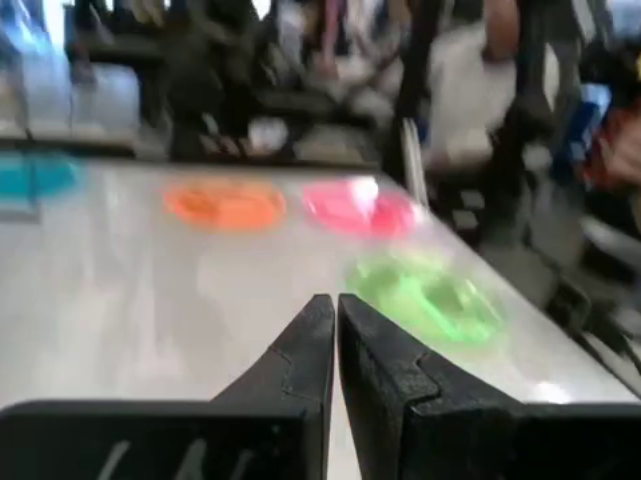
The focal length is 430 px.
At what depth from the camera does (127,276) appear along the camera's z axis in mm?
387

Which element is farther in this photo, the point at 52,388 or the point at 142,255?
the point at 142,255

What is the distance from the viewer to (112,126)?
746 millimetres

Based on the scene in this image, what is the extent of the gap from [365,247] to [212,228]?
0.180 metres

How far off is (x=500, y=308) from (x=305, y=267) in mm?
200

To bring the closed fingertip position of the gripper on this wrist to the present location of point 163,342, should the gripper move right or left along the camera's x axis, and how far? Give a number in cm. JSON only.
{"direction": "left", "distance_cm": 12.4}

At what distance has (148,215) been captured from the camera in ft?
1.647

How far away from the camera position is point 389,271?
47.5 cm

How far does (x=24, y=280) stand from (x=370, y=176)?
0.551m

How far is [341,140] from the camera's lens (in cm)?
89.6

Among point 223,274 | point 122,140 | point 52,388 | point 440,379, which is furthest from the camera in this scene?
point 122,140

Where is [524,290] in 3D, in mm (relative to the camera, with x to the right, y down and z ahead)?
(221, 55, 482)

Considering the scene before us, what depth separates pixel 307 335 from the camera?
0.261ft

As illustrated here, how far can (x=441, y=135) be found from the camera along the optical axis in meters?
1.299

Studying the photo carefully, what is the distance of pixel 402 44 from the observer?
685 millimetres

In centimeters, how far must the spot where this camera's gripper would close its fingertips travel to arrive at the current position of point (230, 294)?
29.6

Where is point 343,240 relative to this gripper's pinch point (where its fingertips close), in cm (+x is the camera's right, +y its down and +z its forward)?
(2.3, -1.9, 41.2)

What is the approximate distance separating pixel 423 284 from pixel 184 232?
26.7cm

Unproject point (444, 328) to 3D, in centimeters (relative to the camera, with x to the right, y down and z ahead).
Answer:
(11.1, 8.0, 39.6)

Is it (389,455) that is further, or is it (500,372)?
(500,372)

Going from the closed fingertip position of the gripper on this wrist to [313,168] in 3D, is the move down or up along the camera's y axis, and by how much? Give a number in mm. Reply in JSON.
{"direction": "up", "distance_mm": 143}

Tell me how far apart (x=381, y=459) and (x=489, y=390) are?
0.073 ft

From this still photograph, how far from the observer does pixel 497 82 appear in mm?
1165

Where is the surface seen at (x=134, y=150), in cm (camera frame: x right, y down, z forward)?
(-29.3, -14.1, 66.0)

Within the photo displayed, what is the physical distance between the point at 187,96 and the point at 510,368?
58.1cm

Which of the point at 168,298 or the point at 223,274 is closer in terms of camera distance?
the point at 168,298

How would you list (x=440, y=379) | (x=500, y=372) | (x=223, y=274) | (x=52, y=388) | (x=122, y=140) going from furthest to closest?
(x=122, y=140) > (x=223, y=274) > (x=500, y=372) > (x=52, y=388) > (x=440, y=379)
